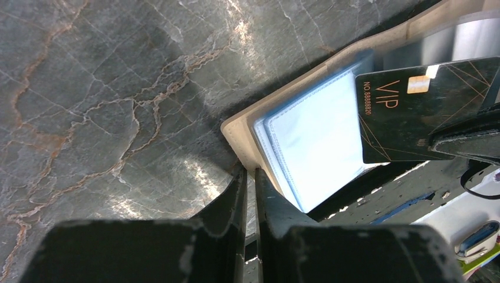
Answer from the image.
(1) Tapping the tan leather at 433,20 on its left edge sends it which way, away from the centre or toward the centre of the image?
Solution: away from the centre
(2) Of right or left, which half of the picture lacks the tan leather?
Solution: left
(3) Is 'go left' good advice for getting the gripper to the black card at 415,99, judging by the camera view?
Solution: no
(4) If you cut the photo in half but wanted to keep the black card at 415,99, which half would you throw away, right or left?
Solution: left
